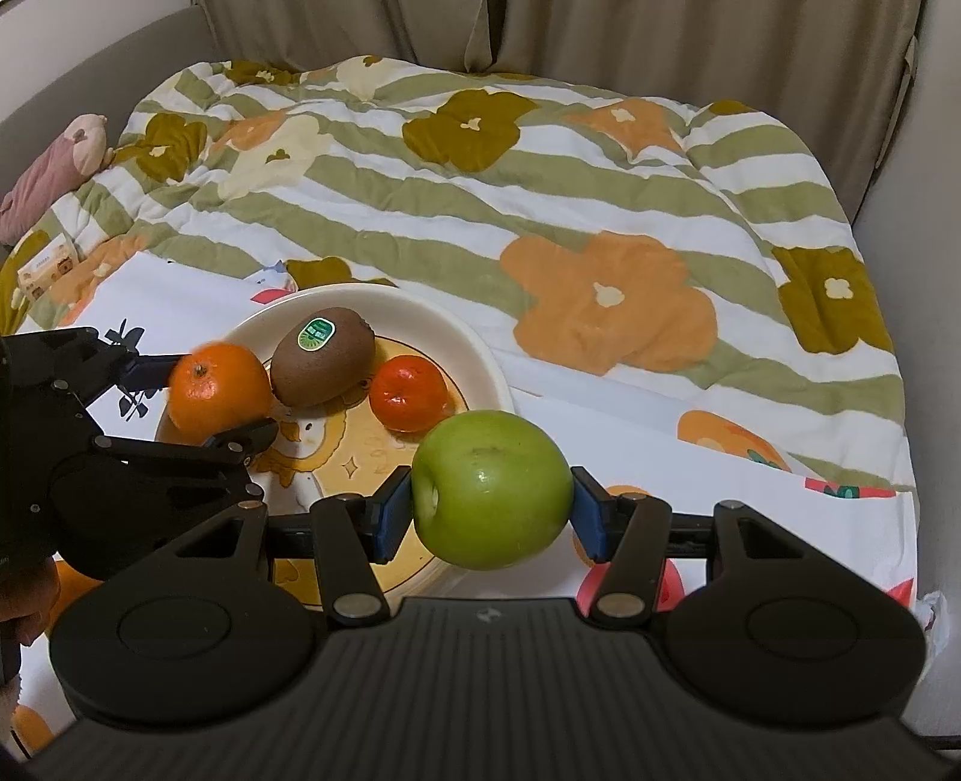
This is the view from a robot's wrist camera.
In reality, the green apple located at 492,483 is 0.04 m wide.
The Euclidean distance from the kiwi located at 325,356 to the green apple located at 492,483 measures 0.14 m.
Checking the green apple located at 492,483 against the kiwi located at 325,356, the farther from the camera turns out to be the kiwi.
